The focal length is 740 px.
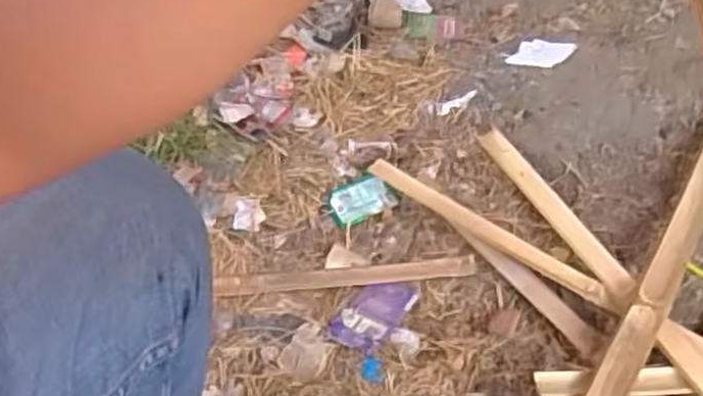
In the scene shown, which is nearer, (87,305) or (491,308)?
(87,305)

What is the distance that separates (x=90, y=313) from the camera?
44.8cm

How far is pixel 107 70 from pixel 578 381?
0.648 metres

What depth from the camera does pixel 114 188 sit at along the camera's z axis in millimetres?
477

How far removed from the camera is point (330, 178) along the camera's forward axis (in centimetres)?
103.6

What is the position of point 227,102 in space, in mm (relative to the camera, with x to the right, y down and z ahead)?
(-184, -142, 1096)

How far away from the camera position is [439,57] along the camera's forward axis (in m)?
1.155

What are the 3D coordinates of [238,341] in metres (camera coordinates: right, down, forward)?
(-0.134, 0.170, 0.874)

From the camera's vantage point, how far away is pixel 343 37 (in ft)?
3.828

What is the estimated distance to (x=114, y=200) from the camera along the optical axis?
471 millimetres

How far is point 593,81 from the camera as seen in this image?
1.116m

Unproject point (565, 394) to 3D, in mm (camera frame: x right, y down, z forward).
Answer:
(220, 201, 749)

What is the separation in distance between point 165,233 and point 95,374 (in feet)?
0.315

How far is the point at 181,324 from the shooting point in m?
0.483

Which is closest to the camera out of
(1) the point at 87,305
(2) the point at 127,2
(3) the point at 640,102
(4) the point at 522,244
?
(2) the point at 127,2

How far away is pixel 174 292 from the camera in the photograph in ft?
1.572

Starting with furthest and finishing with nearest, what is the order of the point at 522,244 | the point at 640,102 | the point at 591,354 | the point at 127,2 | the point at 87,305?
the point at 640,102 > the point at 522,244 > the point at 591,354 > the point at 87,305 > the point at 127,2

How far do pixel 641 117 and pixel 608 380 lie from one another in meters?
0.457

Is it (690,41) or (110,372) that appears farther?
(690,41)

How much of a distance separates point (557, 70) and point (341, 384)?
604 mm

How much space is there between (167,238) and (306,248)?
49.0 cm

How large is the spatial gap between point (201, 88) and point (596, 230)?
78.1 cm

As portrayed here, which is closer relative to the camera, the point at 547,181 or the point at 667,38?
the point at 547,181
